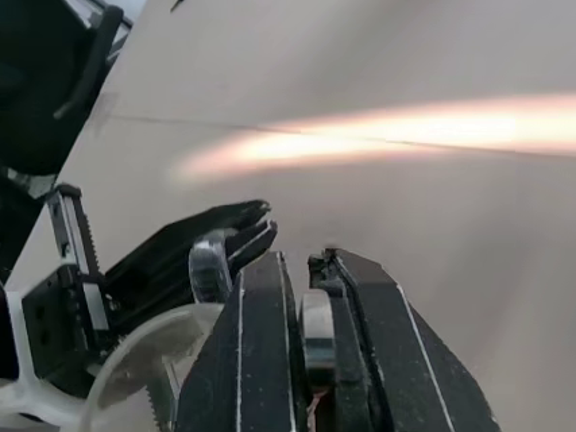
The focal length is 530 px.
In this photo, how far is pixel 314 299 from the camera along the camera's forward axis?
2.89 inches

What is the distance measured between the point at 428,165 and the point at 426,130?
0.78 inches

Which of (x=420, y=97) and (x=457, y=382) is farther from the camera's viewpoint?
(x=420, y=97)

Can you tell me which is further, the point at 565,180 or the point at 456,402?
the point at 565,180

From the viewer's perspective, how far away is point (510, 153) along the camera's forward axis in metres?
0.217

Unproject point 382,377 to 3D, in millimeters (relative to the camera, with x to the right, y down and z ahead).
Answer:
(11, 19, 64)

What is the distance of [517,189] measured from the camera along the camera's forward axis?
0.685 feet

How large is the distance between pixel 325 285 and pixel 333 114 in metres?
0.236

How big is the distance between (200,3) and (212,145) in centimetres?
20.5

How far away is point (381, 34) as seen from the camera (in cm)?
30.7

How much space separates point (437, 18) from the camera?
28.0 cm

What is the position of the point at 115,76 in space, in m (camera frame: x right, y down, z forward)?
(-0.202, -0.164, 0.616)

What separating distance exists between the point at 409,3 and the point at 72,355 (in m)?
0.250

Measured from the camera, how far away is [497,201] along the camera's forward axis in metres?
0.212

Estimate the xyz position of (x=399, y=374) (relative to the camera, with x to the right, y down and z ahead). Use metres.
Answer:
(0.013, 0.019, 0.064)

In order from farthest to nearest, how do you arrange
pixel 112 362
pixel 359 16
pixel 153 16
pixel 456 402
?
pixel 153 16
pixel 359 16
pixel 112 362
pixel 456 402

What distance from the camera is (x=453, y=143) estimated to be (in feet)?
0.784

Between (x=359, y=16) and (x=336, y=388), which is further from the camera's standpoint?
(x=359, y=16)

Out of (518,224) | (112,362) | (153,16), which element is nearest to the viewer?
(112,362)

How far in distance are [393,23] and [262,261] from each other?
0.251 meters

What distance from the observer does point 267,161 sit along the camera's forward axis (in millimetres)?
332

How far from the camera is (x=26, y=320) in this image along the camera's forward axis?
188 mm

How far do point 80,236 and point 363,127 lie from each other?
15.6 centimetres
